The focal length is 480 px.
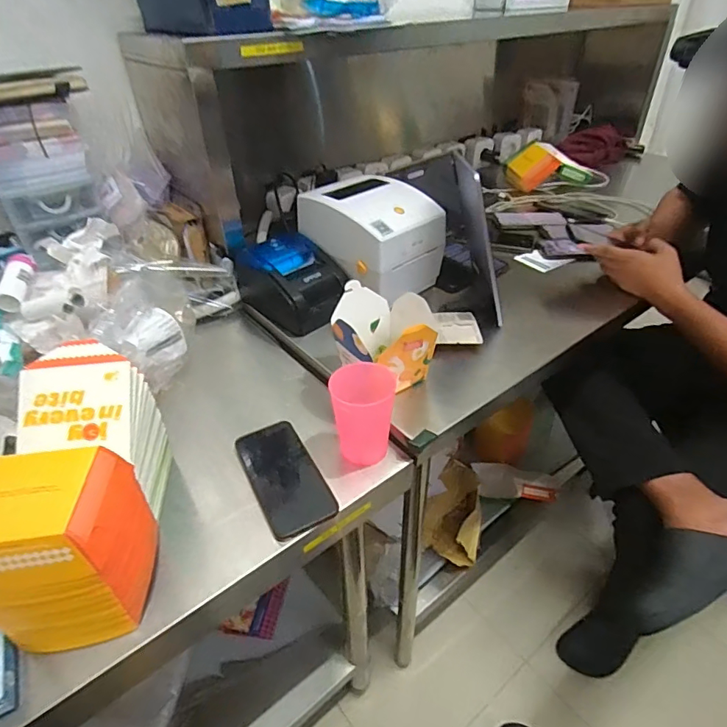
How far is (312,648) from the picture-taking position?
3.386 ft

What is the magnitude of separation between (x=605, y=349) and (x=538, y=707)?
0.777 m

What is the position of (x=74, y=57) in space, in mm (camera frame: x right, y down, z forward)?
(-517, -547, 859)

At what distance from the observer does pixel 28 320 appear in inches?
25.42

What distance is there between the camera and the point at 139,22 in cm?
88.7

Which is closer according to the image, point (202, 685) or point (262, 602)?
point (202, 685)

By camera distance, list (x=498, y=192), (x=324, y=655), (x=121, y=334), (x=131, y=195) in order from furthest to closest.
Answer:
(x=498, y=192) → (x=324, y=655) → (x=131, y=195) → (x=121, y=334)

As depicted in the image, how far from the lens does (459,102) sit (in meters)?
1.598

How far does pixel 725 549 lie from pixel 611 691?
605 millimetres

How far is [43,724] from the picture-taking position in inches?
15.88

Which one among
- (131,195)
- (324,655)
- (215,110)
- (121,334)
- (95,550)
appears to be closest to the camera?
(95,550)

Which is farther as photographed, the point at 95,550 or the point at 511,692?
the point at 511,692

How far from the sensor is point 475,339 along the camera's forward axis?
74.4cm

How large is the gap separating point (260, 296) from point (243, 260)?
0.070 metres

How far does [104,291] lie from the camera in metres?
0.654

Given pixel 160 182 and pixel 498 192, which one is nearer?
pixel 160 182

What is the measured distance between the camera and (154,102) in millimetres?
872

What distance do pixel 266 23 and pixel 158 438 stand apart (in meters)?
0.652

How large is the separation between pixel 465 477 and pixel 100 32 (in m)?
1.171

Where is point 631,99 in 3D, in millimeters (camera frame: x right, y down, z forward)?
(869, -855, 1556)

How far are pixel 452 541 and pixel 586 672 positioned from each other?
421 mm

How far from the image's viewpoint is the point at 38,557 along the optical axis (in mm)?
373

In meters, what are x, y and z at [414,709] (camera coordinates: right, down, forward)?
(0.118, 0.796, 1.104)
